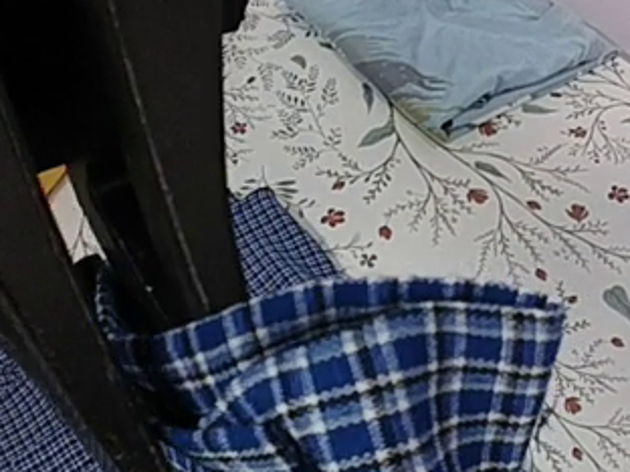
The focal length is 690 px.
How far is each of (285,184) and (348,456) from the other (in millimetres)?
447

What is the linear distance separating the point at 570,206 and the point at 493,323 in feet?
1.42

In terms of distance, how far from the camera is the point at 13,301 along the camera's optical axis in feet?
0.25

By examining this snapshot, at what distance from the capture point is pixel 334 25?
0.60 meters

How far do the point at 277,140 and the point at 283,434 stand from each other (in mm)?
483

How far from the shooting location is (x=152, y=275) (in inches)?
3.45

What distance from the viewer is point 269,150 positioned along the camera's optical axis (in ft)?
1.77

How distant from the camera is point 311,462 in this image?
0.244 ft

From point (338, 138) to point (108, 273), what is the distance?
1.507 ft

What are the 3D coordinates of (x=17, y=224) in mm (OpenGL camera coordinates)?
(-34, 1, -75)

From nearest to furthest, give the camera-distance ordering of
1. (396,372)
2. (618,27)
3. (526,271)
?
(396,372)
(526,271)
(618,27)

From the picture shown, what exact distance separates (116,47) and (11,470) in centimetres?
36.7

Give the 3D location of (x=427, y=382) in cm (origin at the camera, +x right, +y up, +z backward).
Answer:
(1.2, -1.6, -7.3)

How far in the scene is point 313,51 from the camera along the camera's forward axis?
2.033 feet

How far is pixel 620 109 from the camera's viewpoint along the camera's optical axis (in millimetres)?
535

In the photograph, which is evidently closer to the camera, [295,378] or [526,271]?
[295,378]

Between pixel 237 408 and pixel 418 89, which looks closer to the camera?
pixel 237 408

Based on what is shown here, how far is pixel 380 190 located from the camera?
501mm

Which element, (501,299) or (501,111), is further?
(501,111)

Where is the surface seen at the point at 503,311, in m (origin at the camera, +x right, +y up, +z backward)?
(0.021, -0.009, -0.076)

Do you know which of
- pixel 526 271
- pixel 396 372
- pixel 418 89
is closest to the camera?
pixel 396 372

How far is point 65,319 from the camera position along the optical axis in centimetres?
7.7
